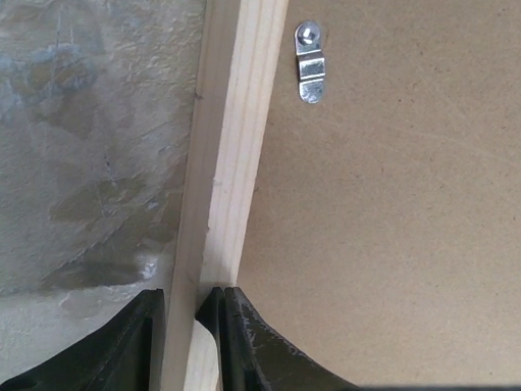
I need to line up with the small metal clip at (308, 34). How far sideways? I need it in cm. right 3.7
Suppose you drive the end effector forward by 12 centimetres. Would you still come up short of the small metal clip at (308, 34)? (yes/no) no
